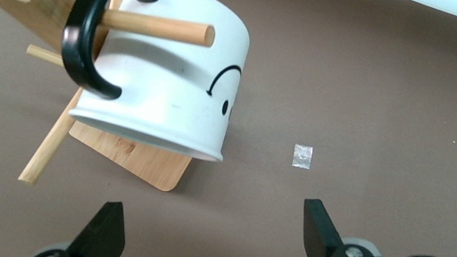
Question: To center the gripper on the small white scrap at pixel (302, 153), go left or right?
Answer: right

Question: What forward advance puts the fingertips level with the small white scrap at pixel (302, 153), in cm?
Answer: 29.5 cm

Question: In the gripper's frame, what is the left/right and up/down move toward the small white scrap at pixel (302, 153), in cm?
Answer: right by 9.7 cm, down by 6.0 cm

